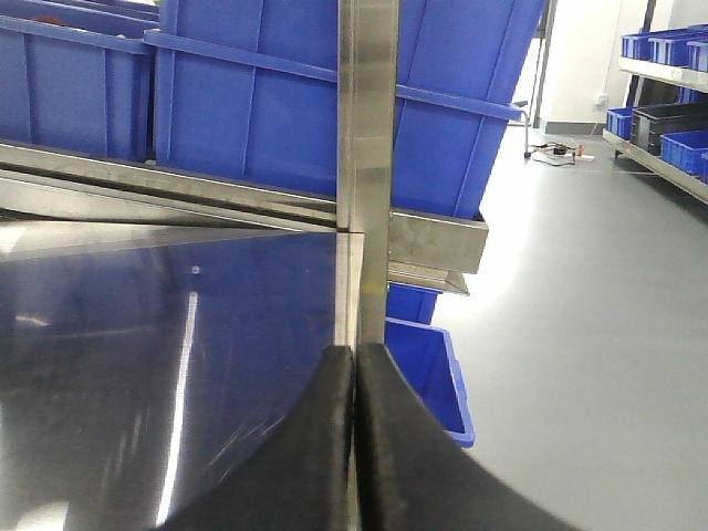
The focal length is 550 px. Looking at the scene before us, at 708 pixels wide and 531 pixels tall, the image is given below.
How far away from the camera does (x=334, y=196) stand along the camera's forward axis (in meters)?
0.744

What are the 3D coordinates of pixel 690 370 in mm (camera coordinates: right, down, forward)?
(1131, 407, 1812)

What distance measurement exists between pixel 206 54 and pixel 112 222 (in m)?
0.240

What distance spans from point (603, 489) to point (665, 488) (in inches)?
6.14

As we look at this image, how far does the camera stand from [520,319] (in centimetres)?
210.3

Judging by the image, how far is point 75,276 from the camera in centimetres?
53.7

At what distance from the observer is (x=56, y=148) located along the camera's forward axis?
28.45 inches

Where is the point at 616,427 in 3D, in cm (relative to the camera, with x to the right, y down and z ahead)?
(76.0, 51.2, 155.5)

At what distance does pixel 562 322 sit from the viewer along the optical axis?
6.836ft

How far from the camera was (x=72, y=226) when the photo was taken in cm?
66.2

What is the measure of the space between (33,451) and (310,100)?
0.507 meters

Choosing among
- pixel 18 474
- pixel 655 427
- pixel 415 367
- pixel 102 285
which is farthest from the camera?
pixel 655 427

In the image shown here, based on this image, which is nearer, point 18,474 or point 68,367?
point 18,474

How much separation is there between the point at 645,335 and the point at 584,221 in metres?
1.244

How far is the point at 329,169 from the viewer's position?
73.6cm

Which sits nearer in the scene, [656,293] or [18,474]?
[18,474]

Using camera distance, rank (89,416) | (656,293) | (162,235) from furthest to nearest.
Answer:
1. (656,293)
2. (162,235)
3. (89,416)

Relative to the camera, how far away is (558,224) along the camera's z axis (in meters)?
3.086

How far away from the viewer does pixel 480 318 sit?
2.106 m

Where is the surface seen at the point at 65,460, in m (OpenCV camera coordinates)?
(-0.159, 0.121, 0.312)

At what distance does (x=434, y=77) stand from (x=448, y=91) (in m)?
0.025

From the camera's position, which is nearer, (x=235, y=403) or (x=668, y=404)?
(x=235, y=403)

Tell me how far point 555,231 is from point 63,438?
2.955 m
